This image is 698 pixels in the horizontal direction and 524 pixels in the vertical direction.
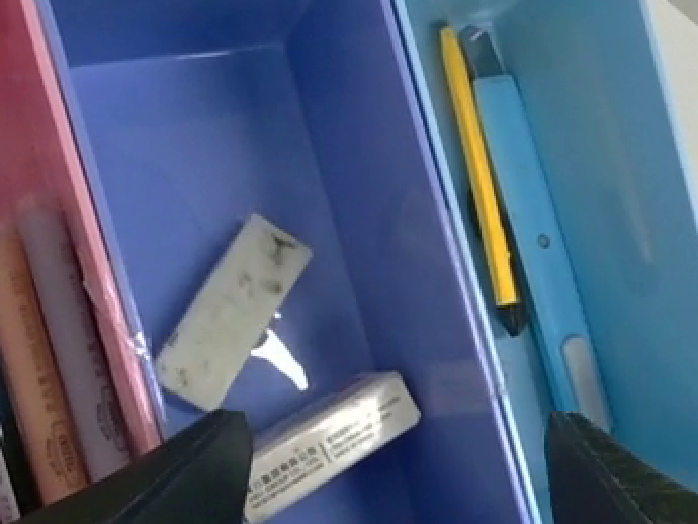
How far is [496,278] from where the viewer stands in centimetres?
25.1

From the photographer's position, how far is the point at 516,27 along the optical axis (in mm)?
261

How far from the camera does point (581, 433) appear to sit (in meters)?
0.12

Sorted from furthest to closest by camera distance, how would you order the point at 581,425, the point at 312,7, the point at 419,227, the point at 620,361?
1. the point at 620,361
2. the point at 312,7
3. the point at 419,227
4. the point at 581,425

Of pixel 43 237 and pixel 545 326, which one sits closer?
pixel 43 237

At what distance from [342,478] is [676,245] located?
119mm

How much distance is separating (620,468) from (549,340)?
0.15 metres

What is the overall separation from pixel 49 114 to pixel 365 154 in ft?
0.26

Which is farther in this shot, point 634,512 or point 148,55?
point 148,55

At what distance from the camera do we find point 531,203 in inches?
10.32

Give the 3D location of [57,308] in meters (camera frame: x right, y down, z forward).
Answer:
(-0.075, 0.013, 0.212)

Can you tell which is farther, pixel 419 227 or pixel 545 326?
pixel 545 326

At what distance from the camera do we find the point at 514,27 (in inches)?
10.30

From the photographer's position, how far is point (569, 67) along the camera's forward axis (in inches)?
9.52

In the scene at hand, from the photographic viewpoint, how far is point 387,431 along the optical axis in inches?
8.54

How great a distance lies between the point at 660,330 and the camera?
0.746 feet

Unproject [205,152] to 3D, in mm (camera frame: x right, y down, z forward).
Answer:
(-41, -31, 241)

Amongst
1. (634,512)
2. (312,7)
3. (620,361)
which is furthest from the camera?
(620,361)

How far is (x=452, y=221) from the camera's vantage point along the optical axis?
7.29 inches

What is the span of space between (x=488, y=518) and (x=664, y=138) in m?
0.11

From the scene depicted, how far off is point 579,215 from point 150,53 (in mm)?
138

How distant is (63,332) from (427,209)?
0.10 m

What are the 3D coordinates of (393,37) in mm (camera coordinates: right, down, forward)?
(11, -51, 187)
